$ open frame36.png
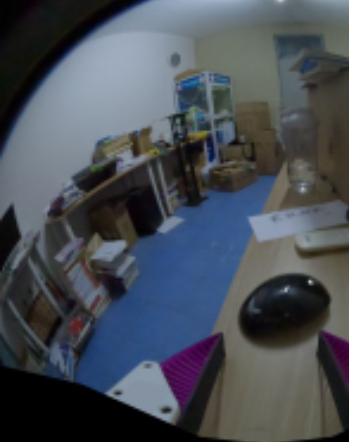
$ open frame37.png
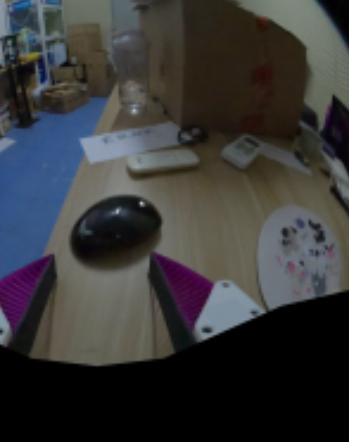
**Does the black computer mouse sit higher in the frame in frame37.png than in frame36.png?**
yes

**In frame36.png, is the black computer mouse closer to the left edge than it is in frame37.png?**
no

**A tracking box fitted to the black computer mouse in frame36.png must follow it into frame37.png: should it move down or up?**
up

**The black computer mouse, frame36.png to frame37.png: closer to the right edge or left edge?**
left edge

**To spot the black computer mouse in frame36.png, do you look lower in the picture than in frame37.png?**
yes

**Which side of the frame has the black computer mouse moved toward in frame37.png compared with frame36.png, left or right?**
left

